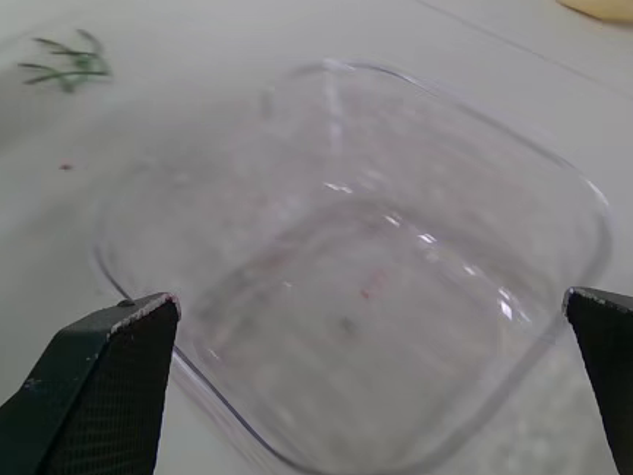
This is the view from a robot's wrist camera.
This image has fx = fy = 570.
is pixel 300,434 nearer to camera compared to the bowl at 351,278 yep
What's the depth to pixel 19,205? Tell me briefly. Roughly 313mm from the viewpoint.
Quick sanity check: pixel 614,414 more than 50mm out from the camera? yep
What distance separates the bowl at 351,278 from pixel 43,382? Tell me briefly. It comes to 210mm.
Say the depth of pixel 43,382. Tell me briefly. 65mm or so.
Does pixel 241,195 lie farther from the camera than pixel 600,392? yep
